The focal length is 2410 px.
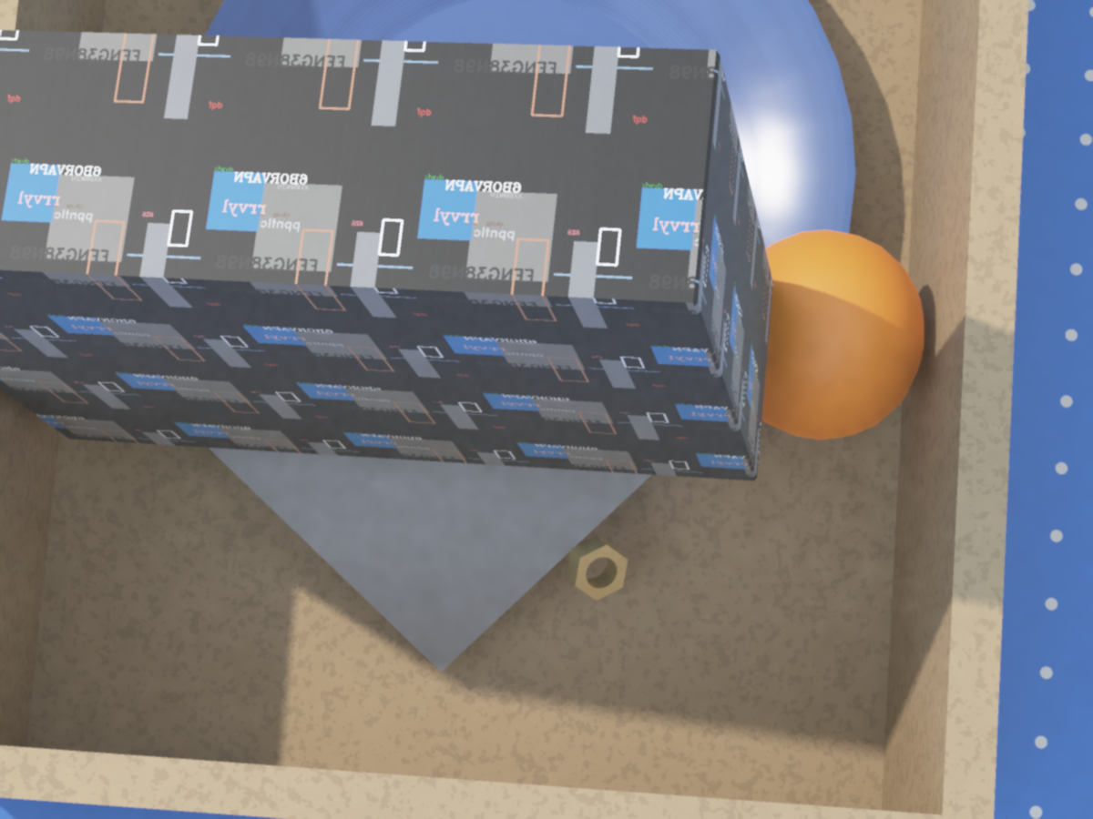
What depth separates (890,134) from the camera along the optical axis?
31.48 inches

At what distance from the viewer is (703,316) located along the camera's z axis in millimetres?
553

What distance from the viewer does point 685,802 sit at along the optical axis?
2.129 ft

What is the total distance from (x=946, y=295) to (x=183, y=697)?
0.27 meters

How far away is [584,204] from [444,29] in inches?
10.48

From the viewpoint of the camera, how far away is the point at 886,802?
754 millimetres

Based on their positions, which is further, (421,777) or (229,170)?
(421,777)

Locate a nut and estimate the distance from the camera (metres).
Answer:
(607, 578), 0.752 metres

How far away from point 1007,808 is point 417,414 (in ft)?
0.80

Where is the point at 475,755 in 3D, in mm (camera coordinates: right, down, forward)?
(-22, 110, 767)

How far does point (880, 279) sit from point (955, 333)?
0.03 m

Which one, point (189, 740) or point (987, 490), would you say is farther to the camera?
point (189, 740)

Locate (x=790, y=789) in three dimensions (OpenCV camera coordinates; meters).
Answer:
(0.077, 0.121, 0.765)

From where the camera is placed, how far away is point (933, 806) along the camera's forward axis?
0.67 m

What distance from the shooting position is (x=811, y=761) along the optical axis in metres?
0.77

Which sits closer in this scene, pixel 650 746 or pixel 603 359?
pixel 603 359

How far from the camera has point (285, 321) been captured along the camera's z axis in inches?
23.13

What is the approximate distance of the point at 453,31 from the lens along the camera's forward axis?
2.626ft
